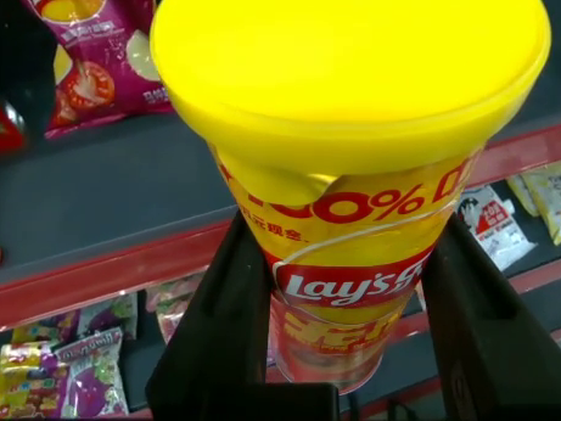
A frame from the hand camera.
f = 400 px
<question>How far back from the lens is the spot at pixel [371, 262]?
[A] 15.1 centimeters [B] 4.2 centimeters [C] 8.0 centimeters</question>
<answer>[C]</answer>
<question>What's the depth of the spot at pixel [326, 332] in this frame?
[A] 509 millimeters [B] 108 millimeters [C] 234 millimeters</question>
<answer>[B]</answer>
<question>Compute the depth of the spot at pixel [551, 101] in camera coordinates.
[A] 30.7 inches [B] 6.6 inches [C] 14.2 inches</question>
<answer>[C]</answer>
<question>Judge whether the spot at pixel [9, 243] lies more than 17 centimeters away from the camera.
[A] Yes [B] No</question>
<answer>[A]</answer>
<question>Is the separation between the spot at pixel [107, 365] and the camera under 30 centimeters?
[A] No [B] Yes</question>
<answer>[A]</answer>
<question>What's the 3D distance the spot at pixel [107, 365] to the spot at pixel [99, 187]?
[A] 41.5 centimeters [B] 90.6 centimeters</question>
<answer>[A]</answer>
